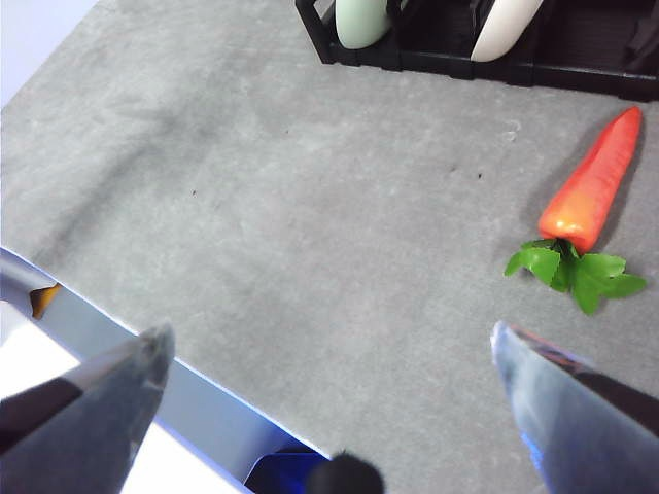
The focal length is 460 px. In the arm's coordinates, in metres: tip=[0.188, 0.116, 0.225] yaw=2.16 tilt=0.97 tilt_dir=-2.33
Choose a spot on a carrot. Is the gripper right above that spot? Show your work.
Carrot: at (575, 215)
Going straight down, the gripper lands at: (433, 452)
Error right in the picture ≈ 0.115 m
Error up in the picture ≈ 0.136 m
Picture right, in the arm's axes = (cos(yaw), sin(yaw)) = (cos(2.16), sin(2.16)) = (-0.556, 0.831)
Picture up, in the arm's axes = (-sin(yaw), cos(yaw)) = (-0.831, -0.556)
Move = error right * picture right + error up * picture up = 0.115 * (-0.556, 0.831) + 0.136 * (-0.831, -0.556) = (-0.177, 0.020) m
Goal = tip + move = (0.188, 0.116) + (-0.177, 0.020) = (0.011, 0.136) m
Length of the move = sqrt((-0.177)^2 + 0.020^2) = 0.178 m
Lined up (within 0.02 m)? 0.178 >= 0.02, so no
